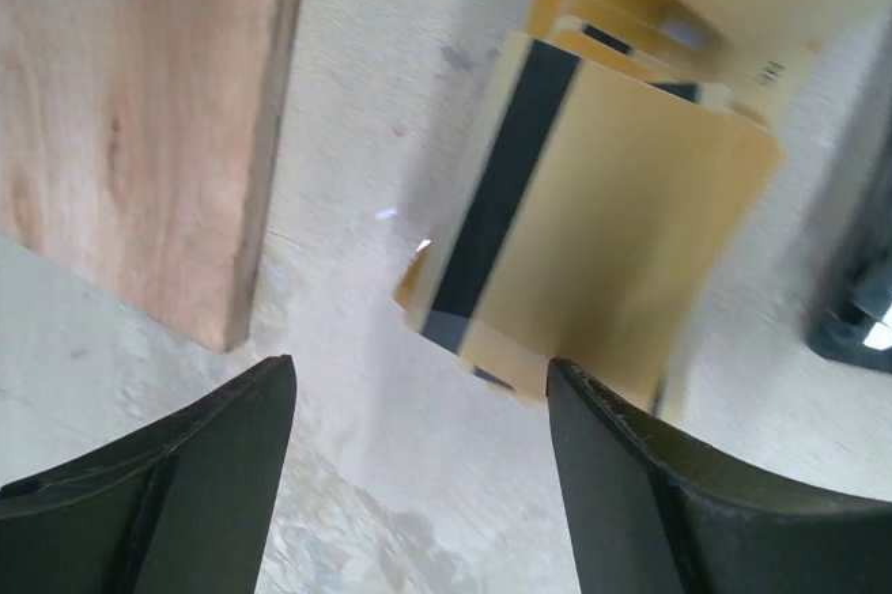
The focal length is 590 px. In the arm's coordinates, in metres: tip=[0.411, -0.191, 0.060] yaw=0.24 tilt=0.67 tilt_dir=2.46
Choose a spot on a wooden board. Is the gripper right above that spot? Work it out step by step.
Wooden board: at (95, 117)
Going straight down, the gripper lands at: (451, 338)
Gap right in the picture ≈ -0.143 m
Gap up in the picture ≈ 0.056 m
Picture right, in the arm's axes = (cos(yaw), sin(yaw)) = (cos(0.24), sin(0.24)) = (0.971, 0.238)
Picture up, in the arm's axes = (-sin(yaw), cos(yaw)) = (-0.238, 0.971)
Move = gap right × picture right + gap up × picture up = -0.143 × (0.971, 0.238) + 0.056 × (-0.238, 0.971) = (-0.152, 0.020) m
Goal = tip + move = (0.411, -0.191) + (-0.152, 0.020) = (0.259, -0.171) m
Length of the move = √((-0.152)² + 0.020²) = 0.153 m
Lined up (within 0.02 m)? 0.153 ≥ 0.02, so no
